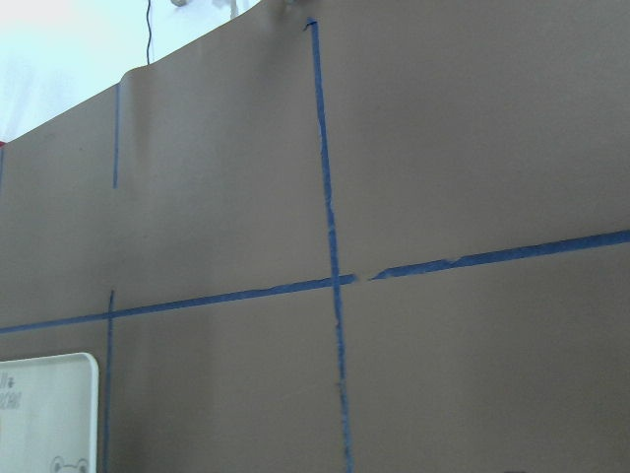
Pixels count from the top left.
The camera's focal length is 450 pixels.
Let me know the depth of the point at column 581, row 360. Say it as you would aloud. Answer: thirty-seven centimetres
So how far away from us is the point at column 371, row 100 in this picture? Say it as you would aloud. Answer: fifty-two centimetres
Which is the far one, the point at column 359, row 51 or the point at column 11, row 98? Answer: the point at column 11, row 98
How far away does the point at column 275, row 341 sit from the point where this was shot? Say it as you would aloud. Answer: fifty-four centimetres
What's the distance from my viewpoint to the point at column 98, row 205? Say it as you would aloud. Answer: seventy-seven centimetres
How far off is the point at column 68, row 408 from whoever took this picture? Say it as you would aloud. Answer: seventy-two centimetres
